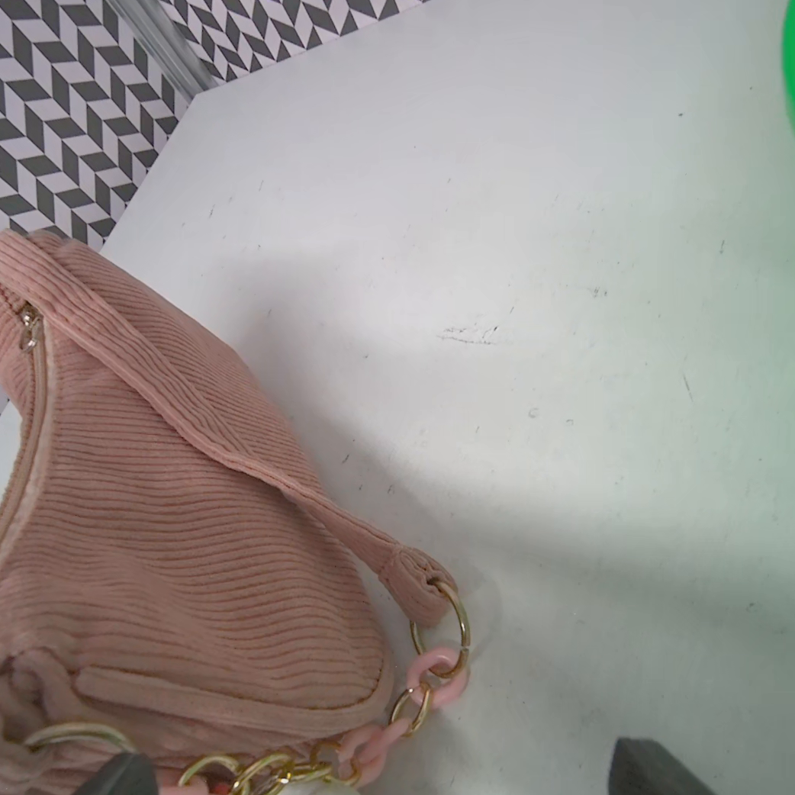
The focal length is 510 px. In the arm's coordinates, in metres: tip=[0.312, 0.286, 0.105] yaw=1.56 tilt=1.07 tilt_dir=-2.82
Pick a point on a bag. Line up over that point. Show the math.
Bag: at (159, 604)
Going straight down, the gripper lands at: (491, 776)
Gap right in the image ≈ -0.059 m
Gap up in the image ≈ 0.036 m
Image right, in the arm's axes = (cos(yaw), sin(yaw)) = (cos(1.56), sin(1.56)) = (0.011, 1.000)
Image up, in the arm's axes = (-sin(yaw), cos(yaw)) = (-1.000, 0.011)
Move = gap right × image right + gap up × image up = -0.059 × (0.011, 1.000) + 0.036 × (-1.000, 0.011) = (-0.037, -0.059) m
Goal = tip + move = (0.312, 0.286) + (-0.037, -0.059) = (0.275, 0.227) m
Distance to move = √((-0.037)² + (-0.059)²) = 0.070 m
Lined up before the move (within 0.02 m)? 0.070 ≥ 0.02, so no
